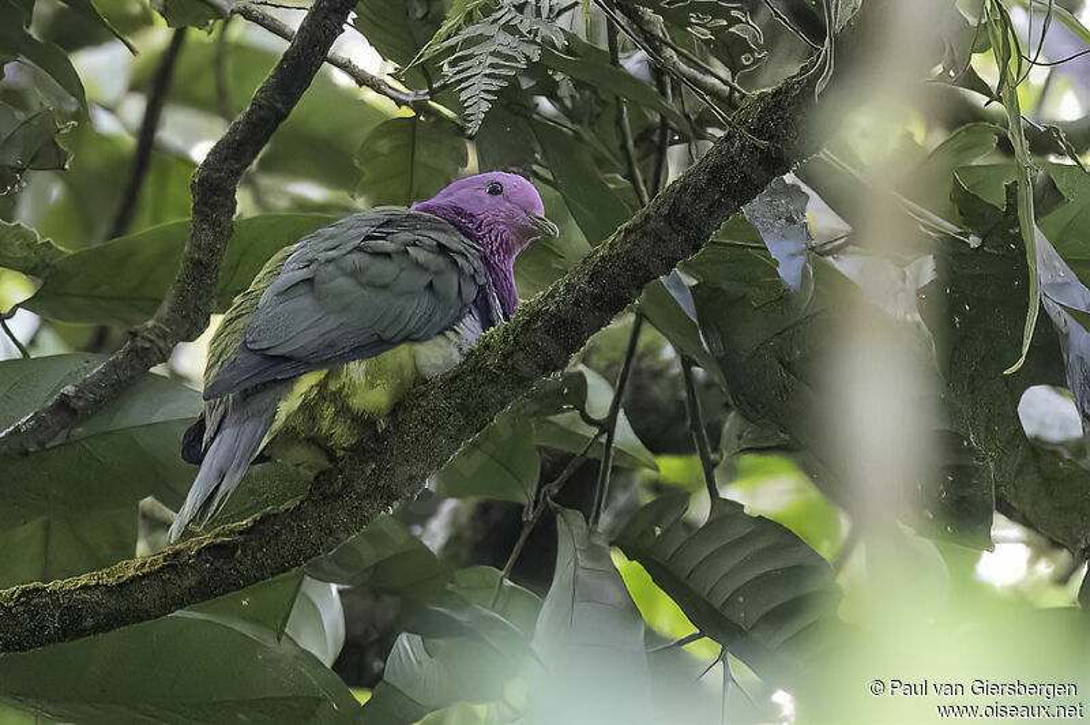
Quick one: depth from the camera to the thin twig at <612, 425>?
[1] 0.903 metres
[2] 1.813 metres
[1]
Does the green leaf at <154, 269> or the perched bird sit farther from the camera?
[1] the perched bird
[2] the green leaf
[2]
